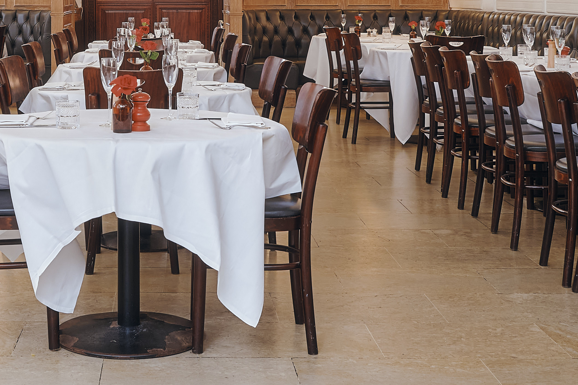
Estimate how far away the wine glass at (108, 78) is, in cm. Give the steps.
Opposite edges: (108, 50), (108, 107)
Actual span ≈ 19.8 cm
Span in the image = 107 - 50 = 57 px
Focal length ≈ 1080 px
Distance from the camera = focal length * actual span / span in the image = 1080 * 19.8 / 57 = 375.2 cm
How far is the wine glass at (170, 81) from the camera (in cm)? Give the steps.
Opposite edges: (170, 49), (170, 110)
Actual span ≈ 22.9 cm
Span in the image = 110 - 49 = 61 px
Distance from the camera = focal length * actual span / span in the image = 1080 * 22.9 / 61 = 405.4 cm
